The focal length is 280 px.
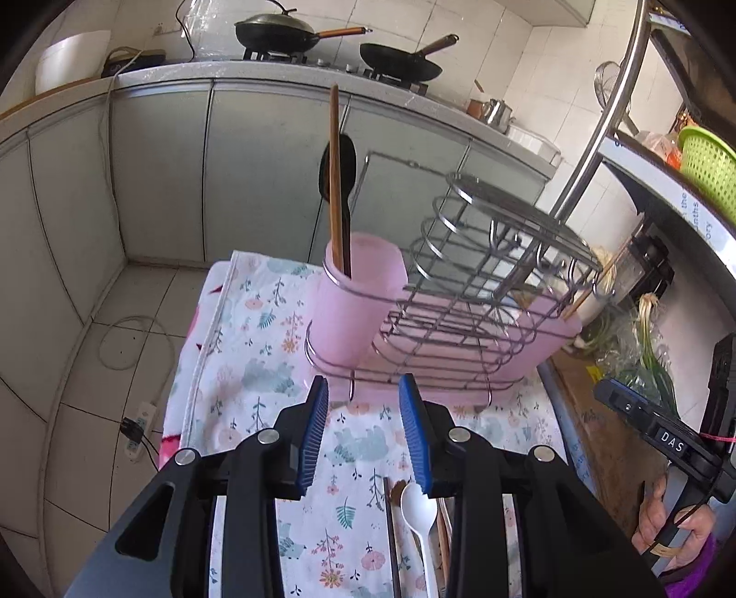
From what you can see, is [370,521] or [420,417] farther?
[370,521]

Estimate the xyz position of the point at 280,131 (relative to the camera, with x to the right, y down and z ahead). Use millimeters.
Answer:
(-239, -507, 653)

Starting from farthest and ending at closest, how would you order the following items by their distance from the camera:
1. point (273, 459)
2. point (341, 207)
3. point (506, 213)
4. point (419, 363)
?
1. point (419, 363)
2. point (341, 207)
3. point (506, 213)
4. point (273, 459)

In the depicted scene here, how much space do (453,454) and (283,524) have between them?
0.699ft

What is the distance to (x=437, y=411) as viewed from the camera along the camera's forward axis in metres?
0.09

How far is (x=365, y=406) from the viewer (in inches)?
11.77

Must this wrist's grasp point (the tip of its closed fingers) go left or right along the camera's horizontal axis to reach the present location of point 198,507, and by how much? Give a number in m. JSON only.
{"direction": "left", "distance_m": 0.042}

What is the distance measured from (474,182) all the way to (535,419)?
356 mm

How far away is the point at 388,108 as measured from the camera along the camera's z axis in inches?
25.31

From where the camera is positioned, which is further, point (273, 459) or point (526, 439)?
point (526, 439)

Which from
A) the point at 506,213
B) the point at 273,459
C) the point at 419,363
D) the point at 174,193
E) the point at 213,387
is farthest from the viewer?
the point at 174,193

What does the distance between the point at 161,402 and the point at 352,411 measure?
65.4cm

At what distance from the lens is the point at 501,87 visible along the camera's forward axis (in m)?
0.98

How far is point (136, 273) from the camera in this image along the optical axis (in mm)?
859

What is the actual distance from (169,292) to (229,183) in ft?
1.51

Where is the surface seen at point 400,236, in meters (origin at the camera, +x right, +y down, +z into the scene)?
(0.124, -0.269, 0.983)

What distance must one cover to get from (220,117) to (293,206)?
1.250ft

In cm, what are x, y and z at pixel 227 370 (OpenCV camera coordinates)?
(-14.3, 6.0, 26.4)

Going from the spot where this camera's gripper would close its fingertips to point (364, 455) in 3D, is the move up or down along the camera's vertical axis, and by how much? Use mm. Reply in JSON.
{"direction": "down", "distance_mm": 110}

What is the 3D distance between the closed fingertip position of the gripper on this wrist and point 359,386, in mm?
151

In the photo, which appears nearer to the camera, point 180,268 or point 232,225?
point 232,225

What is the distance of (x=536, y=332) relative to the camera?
0.24 m

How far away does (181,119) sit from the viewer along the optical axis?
1.782 feet

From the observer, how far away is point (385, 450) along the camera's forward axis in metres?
0.27

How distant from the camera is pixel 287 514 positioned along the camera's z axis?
0.20 meters

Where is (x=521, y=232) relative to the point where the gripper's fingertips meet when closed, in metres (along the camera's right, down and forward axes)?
(0.090, -0.081, 0.010)

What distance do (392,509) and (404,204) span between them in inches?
34.13
